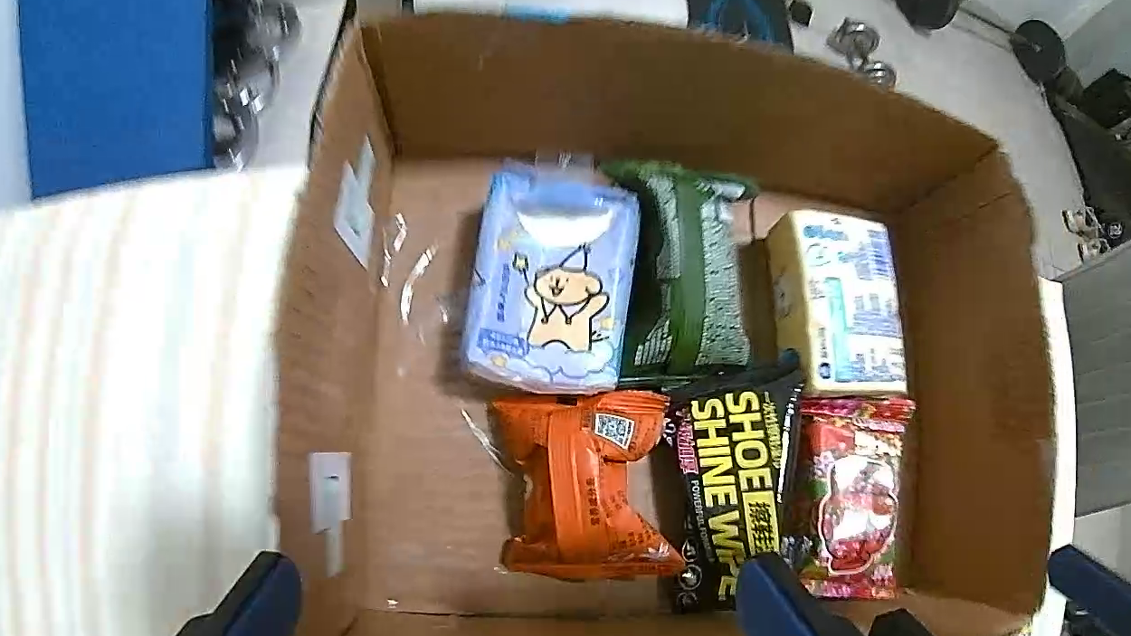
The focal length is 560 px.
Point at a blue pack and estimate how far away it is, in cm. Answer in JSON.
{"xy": [559, 241], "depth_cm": 23.3}
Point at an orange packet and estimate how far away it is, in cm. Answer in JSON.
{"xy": [575, 450], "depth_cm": 21.4}
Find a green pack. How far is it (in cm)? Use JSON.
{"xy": [685, 315], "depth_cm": 22.9}
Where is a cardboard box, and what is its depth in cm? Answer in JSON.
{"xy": [413, 625], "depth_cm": 22.8}
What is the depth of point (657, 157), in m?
0.261
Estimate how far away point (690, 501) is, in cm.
23.7
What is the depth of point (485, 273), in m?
0.228
